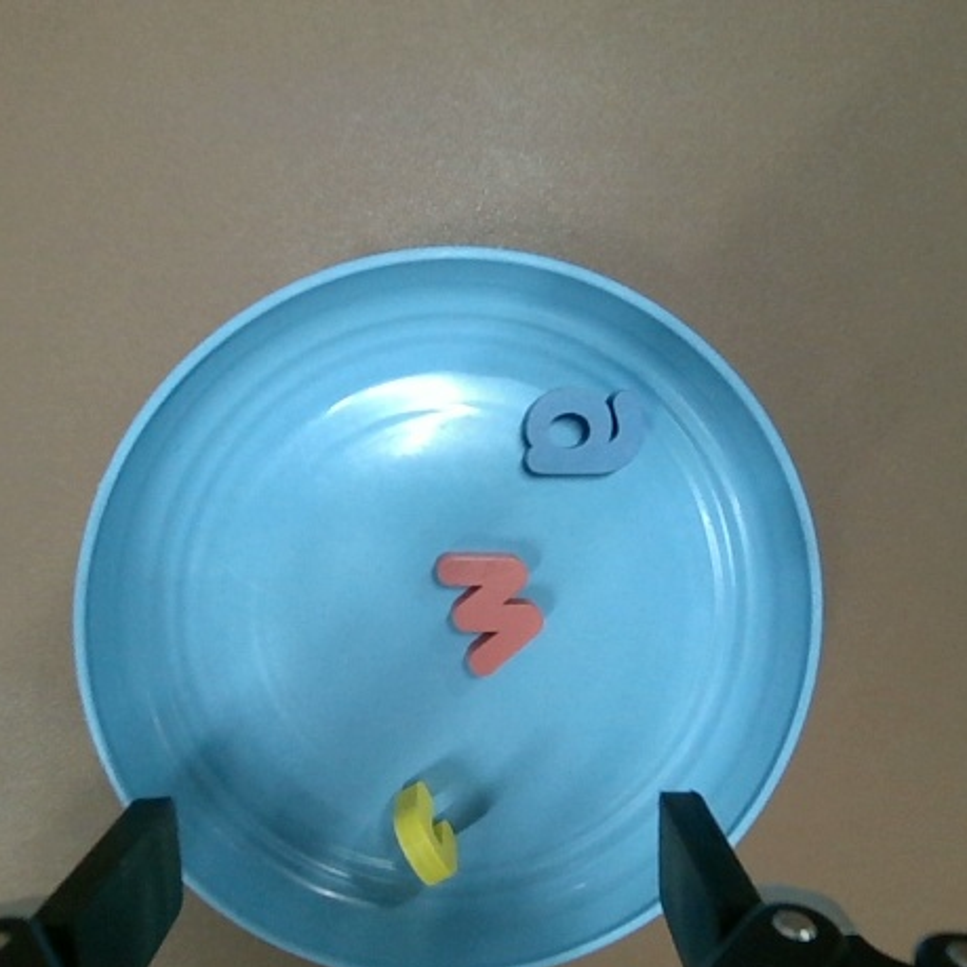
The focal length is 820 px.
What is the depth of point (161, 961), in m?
0.241
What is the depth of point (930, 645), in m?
0.256
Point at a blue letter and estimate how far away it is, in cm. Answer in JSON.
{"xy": [582, 432], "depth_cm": 23.2}
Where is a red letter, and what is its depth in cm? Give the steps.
Position in the image: (491, 612)
Endpoints: (474, 552), (511, 657)
Span in the image = √((511 - 474)² + (657 - 552)²) = 111 px
Real span ≈ 3.2 cm
Depth = focal length · real span / span in the image = 820 · 3.2 / 111 = 23.6 cm
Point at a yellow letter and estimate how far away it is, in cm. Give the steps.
Position in the image: (426, 831)
Endpoints: (403, 791), (447, 880)
Span in the image = √((447 - 403)² + (880 - 791)²) = 99 px
Real span ≈ 2.7 cm
Depth = focal length · real span / span in the image = 820 · 2.7 / 99 = 22.4 cm
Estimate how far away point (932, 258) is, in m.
0.243
